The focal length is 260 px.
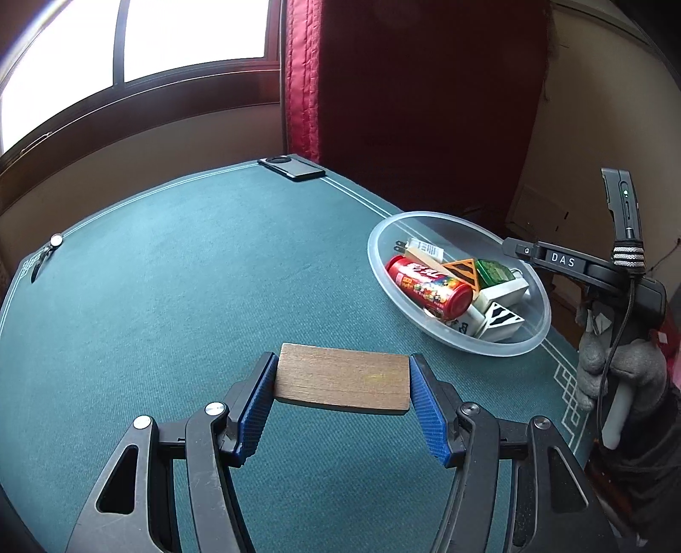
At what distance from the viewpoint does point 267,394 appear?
0.10m

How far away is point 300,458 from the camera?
143 millimetres

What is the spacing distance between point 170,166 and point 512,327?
0.78 meters

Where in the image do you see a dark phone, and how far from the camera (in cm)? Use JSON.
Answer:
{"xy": [294, 168], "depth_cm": 47.4}

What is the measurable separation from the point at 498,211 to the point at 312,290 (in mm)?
1674

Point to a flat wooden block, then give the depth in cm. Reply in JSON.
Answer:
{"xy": [342, 378], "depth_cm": 10.7}

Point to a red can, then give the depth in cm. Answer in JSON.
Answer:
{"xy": [430, 287], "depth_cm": 20.8}

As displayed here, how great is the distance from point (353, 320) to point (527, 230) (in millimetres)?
2014

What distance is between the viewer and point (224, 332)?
205mm

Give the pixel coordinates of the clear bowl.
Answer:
[528,340]

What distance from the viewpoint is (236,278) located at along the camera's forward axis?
252 mm

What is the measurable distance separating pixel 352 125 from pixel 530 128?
60.97 inches

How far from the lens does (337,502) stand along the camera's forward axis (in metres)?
0.12

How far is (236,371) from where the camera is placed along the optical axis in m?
0.18

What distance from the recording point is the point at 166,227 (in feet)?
1.01

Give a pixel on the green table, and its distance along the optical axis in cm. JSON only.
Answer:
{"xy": [170, 277], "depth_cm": 24.2}

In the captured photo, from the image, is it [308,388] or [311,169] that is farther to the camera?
[311,169]

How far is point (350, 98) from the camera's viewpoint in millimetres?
468

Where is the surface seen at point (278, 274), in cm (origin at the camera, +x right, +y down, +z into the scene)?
(-6.5, -1.5, 26.3)

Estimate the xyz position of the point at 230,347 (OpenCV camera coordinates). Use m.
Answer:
(-0.090, 0.048, 0.195)

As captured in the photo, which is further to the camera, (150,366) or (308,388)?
(150,366)

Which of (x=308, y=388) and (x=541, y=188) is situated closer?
(x=308, y=388)
